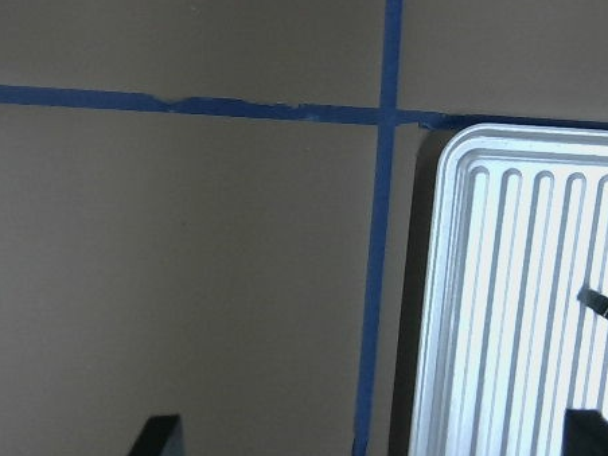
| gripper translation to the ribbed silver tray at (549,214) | 12.5cm to the right, 2.5cm up, 22.4cm forward. |
